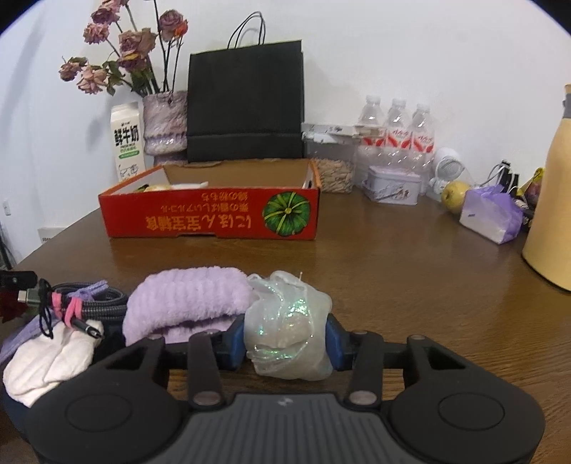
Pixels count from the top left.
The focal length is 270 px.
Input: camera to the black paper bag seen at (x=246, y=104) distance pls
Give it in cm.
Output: Around 46.8 centimetres
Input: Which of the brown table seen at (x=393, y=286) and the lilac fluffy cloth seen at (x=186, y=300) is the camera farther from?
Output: The brown table
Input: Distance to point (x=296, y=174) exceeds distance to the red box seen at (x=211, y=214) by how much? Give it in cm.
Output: Around 18.7 centimetres
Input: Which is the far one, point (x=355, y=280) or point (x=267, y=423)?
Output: Point (x=355, y=280)
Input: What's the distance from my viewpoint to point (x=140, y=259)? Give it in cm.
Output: Around 30.0 centimetres
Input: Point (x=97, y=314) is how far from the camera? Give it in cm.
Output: Around 14.6 centimetres
